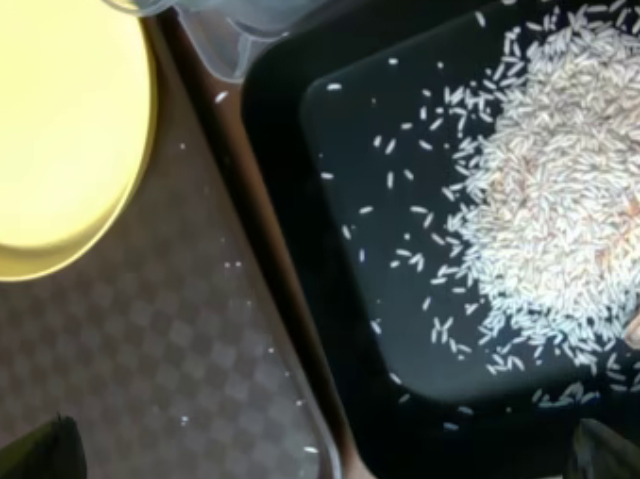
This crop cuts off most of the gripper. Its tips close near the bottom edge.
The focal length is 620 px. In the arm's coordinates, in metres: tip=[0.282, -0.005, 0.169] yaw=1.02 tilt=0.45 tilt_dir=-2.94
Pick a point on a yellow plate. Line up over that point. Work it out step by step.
Yellow plate: at (6, 72)
Spot straight below the gripper: (449, 289)
Gap right in the picture ~ -0.229 m
Gap up in the picture ~ 0.102 m
Picture right, in the arm's axes = (cos(yaw), sin(yaw)) = (cos(1.02), sin(1.02)) = (0.523, 0.852)
Picture up, in the arm's axes = (-sin(yaw), cos(yaw)) = (-0.852, 0.523)
Move = gap right * picture right + gap up * picture up = -0.229 * (0.523, 0.852) + 0.102 * (-0.852, 0.523) = (-0.207, -0.142) m
Goal = tip + move = (0.282, -0.005) + (-0.207, -0.142) = (0.075, -0.147) m
Distance to move = sqrt((-0.207)**2 + (-0.142)**2) = 0.251 m
Lined up already (within 0.02 m)? 0.251 >= 0.02, so no
